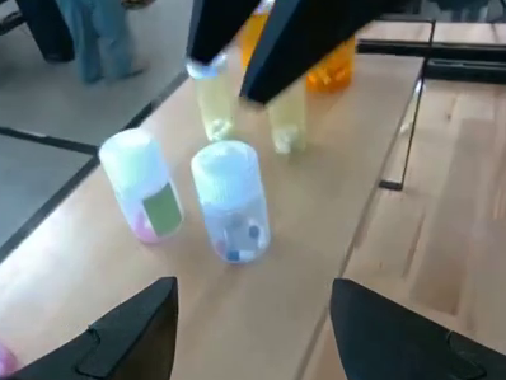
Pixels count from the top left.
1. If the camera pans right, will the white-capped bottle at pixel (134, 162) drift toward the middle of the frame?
no
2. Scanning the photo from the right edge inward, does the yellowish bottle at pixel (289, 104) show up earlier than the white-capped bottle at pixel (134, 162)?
yes
